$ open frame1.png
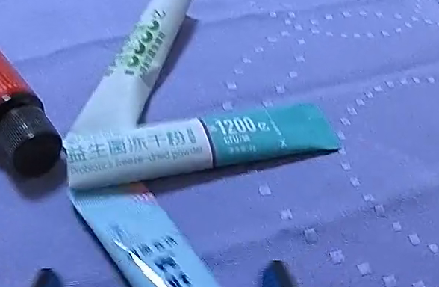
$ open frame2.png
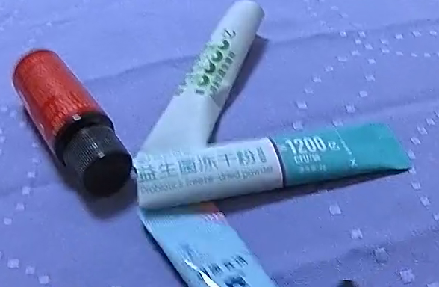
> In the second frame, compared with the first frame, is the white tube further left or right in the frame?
right
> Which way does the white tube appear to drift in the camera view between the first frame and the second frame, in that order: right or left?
right
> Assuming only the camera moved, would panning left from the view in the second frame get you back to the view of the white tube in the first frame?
no
